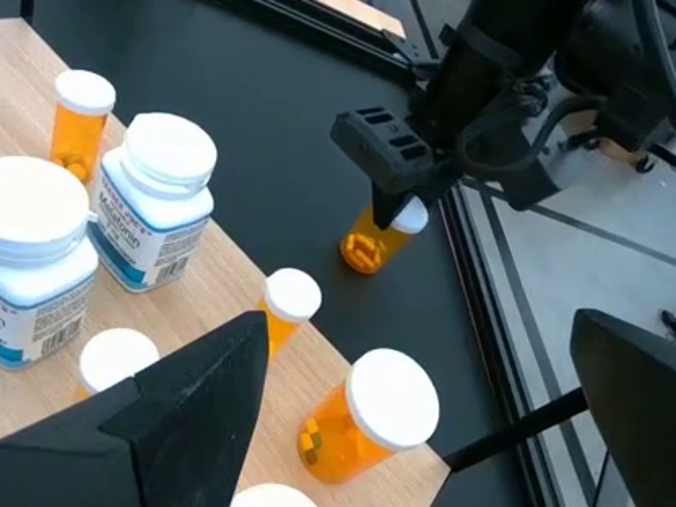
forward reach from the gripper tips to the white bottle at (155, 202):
13cm
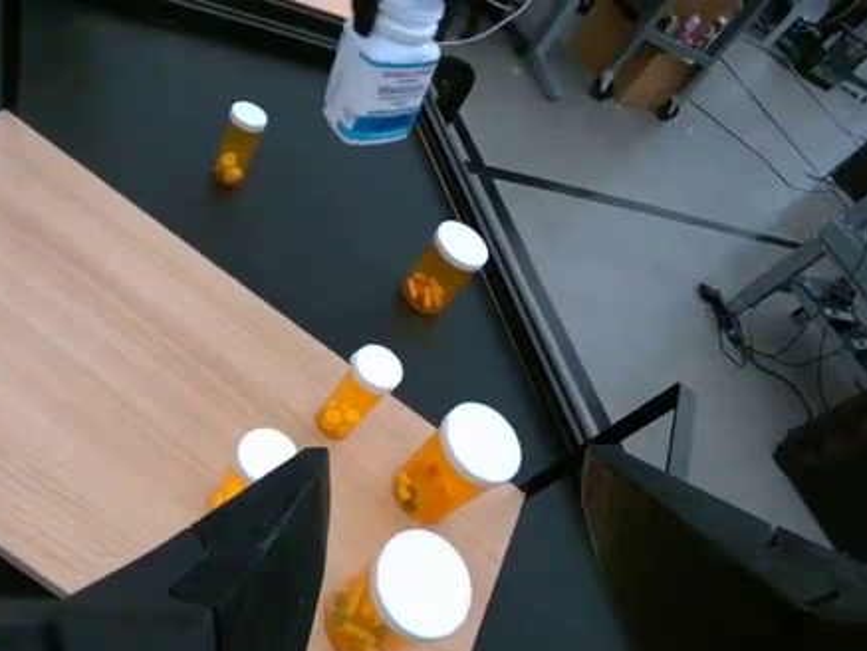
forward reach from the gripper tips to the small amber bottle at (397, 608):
11cm
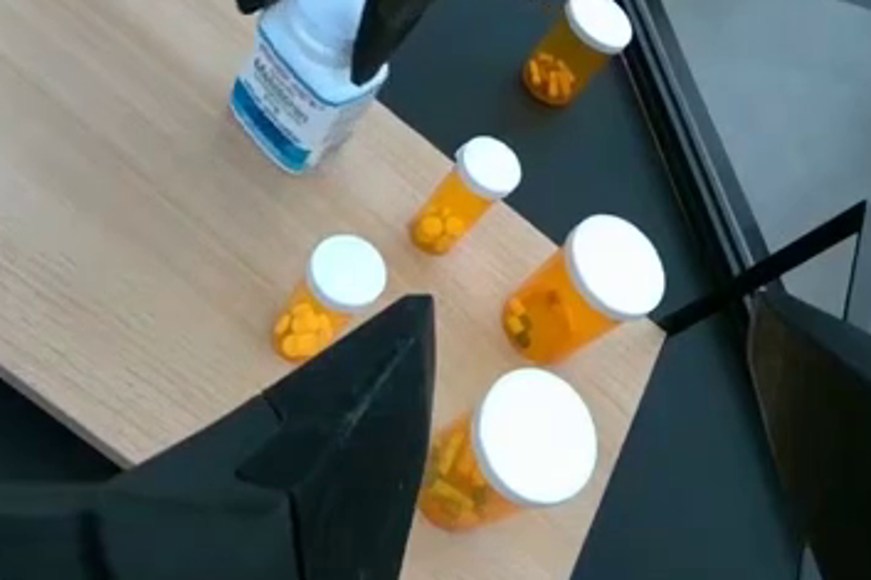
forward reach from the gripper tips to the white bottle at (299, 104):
20cm
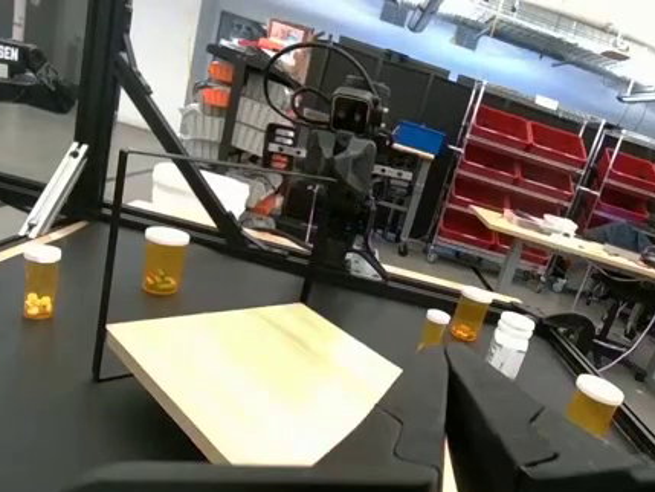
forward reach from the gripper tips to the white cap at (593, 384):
33cm
